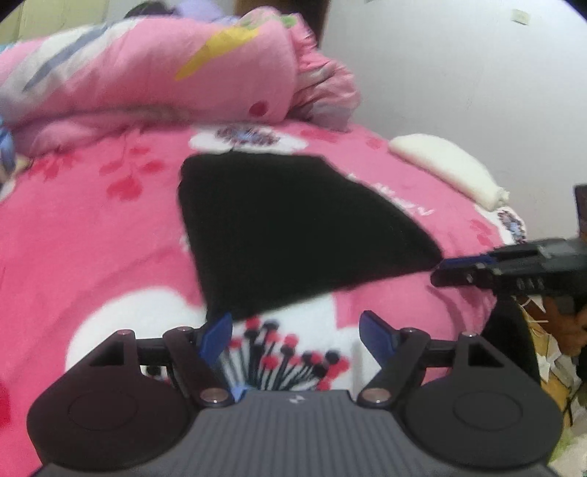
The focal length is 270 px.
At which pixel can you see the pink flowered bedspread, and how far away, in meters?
[91, 228], 0.230 meters

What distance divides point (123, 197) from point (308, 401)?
324mm

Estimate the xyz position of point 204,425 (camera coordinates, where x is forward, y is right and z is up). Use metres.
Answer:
(0.050, -0.020, -0.037)

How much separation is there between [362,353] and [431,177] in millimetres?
489

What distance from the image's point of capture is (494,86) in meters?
0.885

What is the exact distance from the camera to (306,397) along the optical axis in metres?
0.063

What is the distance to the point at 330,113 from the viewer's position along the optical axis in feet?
2.129

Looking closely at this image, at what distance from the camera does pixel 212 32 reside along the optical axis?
385mm

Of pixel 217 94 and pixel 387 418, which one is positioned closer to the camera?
pixel 387 418

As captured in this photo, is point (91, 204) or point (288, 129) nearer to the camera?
point (91, 204)

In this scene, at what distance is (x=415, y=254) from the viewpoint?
0.261 meters

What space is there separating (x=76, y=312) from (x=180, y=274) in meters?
0.090

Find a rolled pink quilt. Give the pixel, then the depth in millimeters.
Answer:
[165,73], 397 millimeters

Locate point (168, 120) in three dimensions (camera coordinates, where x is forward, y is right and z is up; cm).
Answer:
(50.0, -27.6, 29.6)

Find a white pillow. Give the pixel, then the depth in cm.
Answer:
(451,169), 51.3 cm

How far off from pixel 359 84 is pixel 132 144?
1582 mm

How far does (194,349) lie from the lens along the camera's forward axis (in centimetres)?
8.6

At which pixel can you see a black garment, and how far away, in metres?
[289, 235], 0.250 metres

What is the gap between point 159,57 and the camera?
36.8 cm

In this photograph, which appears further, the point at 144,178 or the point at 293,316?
the point at 144,178

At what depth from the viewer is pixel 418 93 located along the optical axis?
1.230m
